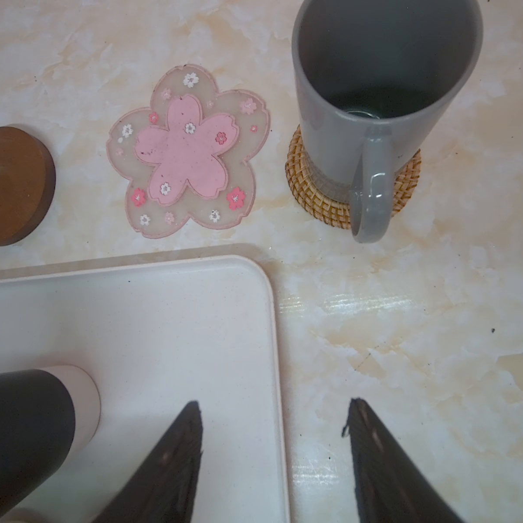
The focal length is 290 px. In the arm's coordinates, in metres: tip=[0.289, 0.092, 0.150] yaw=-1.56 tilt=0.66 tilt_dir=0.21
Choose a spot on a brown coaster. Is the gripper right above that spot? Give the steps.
Brown coaster: pixel (1, 180)
Where the gripper would land: (298, 351)
Offset right in the image ≈ -0.282 m
Offset up in the image ≈ 0.146 m
Image right, in the arm's axes = (cos(yaw), sin(yaw)) = (cos(-1.56), sin(-1.56)) = (0.011, -1.000)
Image up, in the arm's axes = (-sin(yaw), cos(yaw)) = (1.000, 0.011)
Move = offset right · image right + offset up · image up = -0.282 · (0.011, -1.000) + 0.146 · (1.000, 0.011) = (0.143, 0.284) m
New position = tip + move = (0.289, 0.092) + (0.143, 0.284) = (0.432, 0.376) m
Length of the move = √(0.143² + 0.284²) = 0.318 m
Lined up (within 0.02 m)? 0.318 ≥ 0.02, so no
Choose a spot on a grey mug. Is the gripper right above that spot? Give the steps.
Grey mug: pixel (385, 57)
Where the gripper would land: (298, 351)
Offset right in the image ≈ 0.062 m
Offset up in the image ≈ 0.172 m
Image right, in the arm's axes = (cos(yaw), sin(yaw)) = (cos(-1.56), sin(-1.56)) = (0.011, -1.000)
Image up, in the arm's axes = (-sin(yaw), cos(yaw)) = (1.000, 0.011)
Move = offset right · image right + offset up · image up = 0.062 · (0.011, -1.000) + 0.172 · (1.000, 0.011) = (0.173, -0.060) m
New position = tip + move = (0.289, 0.092) + (0.173, -0.060) = (0.462, 0.032) m
Length of the move = √(0.173² + (-0.060)²) = 0.183 m
Lined up (within 0.02 m)? 0.183 ≥ 0.02, so no
